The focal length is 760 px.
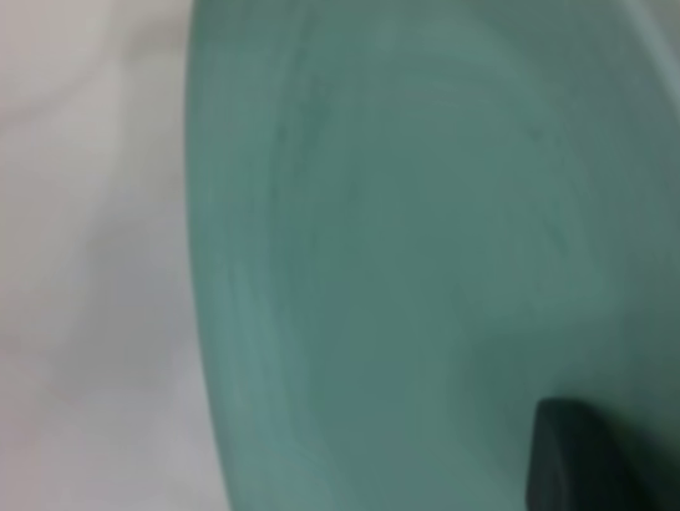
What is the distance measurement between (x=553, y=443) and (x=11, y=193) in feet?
0.95

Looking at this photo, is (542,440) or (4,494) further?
(4,494)

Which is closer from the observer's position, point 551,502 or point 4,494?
point 551,502

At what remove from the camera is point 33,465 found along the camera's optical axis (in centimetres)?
30.9

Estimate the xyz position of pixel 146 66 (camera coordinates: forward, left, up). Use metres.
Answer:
(0.337, 0.086, 0.084)

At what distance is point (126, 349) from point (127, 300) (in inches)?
0.80

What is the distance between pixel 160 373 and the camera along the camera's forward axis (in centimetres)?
30.8

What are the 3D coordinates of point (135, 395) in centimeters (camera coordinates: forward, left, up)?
(30.8, 8.4, -5.7)

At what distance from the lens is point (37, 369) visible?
317 mm

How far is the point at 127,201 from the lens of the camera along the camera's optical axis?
32.6 cm

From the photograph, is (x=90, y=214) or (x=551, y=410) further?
(x=90, y=214)

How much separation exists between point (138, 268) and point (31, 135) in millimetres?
84

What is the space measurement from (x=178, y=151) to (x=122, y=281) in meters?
0.06

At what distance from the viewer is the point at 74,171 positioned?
0.33 meters

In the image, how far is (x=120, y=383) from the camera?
0.31 meters

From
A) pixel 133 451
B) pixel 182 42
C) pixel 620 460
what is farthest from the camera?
pixel 182 42

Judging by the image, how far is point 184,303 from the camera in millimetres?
312

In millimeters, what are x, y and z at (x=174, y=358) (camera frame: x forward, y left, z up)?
(308, 68, -42)

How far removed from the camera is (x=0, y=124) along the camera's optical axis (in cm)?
34.5

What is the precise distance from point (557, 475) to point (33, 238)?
0.916ft

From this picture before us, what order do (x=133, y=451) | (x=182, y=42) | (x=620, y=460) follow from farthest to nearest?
(x=182, y=42)
(x=133, y=451)
(x=620, y=460)

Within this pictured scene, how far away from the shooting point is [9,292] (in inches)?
12.88

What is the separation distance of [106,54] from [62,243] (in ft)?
0.29
